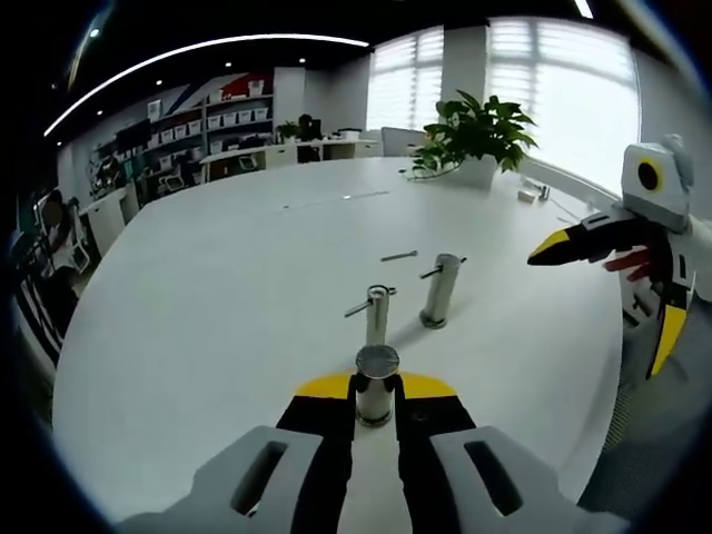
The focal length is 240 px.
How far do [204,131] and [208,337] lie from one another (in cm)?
513.1

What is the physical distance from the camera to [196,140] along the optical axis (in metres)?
3.136

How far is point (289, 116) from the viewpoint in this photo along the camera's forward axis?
12.987 ft

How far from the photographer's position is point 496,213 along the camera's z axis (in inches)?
19.94

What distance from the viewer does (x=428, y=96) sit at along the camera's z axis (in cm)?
244.2

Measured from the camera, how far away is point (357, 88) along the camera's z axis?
11.368ft

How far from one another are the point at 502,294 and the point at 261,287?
0.891ft

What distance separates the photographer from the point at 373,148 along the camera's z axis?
2.964m

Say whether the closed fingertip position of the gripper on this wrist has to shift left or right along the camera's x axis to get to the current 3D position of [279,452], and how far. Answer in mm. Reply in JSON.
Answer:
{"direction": "left", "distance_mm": 31}

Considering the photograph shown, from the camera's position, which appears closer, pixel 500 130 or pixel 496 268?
pixel 496 268

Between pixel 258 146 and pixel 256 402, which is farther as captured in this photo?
pixel 258 146

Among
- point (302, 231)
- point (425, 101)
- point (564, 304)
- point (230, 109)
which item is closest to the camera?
point (564, 304)

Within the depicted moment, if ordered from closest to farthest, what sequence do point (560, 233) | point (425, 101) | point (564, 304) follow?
point (560, 233) < point (564, 304) < point (425, 101)

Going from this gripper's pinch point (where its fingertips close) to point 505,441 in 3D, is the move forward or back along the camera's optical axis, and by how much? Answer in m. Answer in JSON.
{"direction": "back", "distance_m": 0.068}

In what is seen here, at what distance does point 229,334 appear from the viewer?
17.8cm

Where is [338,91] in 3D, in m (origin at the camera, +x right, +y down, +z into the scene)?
(-0.705, -3.843, 3.920)

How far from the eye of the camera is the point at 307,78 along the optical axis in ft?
12.290

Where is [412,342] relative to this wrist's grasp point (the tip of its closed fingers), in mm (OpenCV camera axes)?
(30, 0, 73)

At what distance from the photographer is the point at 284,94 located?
11.960 ft

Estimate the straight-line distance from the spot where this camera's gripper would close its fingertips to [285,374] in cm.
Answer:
8.0

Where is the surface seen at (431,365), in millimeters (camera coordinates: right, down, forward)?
(46, 73, 169)

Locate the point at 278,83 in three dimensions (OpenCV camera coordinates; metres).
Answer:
(-1.950, -3.935, 3.474)

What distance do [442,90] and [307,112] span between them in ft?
10.630

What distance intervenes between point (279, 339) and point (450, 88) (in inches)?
122.83

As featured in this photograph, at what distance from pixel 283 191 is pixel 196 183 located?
4419 mm

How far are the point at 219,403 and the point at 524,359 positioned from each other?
0.250 m
